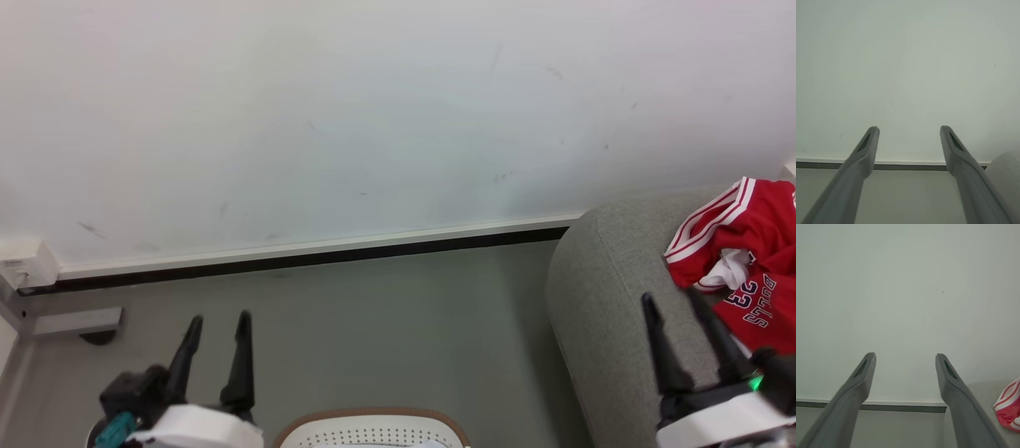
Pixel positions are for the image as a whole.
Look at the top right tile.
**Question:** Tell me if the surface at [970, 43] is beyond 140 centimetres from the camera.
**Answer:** No

